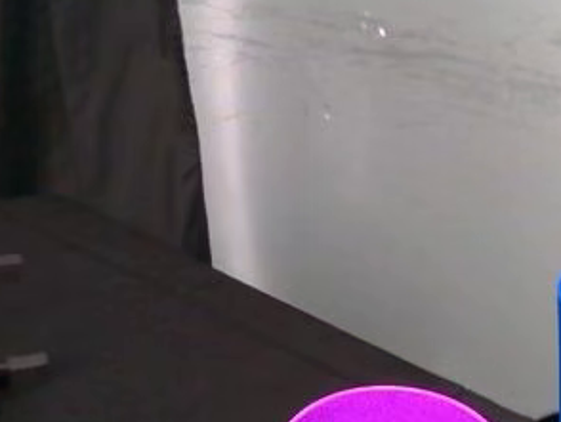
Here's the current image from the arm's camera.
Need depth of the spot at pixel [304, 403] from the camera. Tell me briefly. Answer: Around 50.6 cm.
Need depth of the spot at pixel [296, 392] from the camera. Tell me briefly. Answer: Around 51.8 cm.
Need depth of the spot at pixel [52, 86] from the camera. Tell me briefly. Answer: Around 92.3 cm.
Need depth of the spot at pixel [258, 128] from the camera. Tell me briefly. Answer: Around 104.9 cm.
